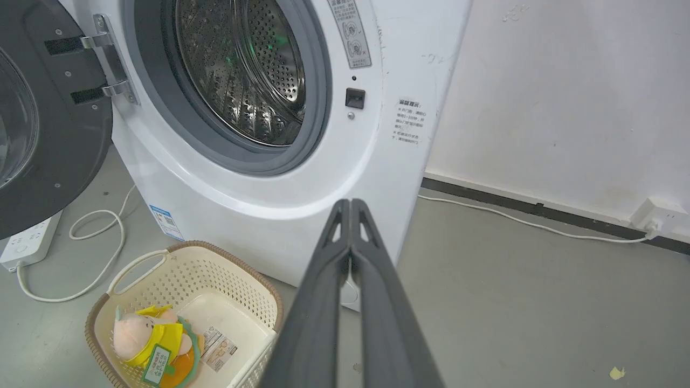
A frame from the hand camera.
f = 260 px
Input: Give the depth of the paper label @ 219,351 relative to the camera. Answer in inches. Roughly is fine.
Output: 21
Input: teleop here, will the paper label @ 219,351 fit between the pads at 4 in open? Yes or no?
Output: yes
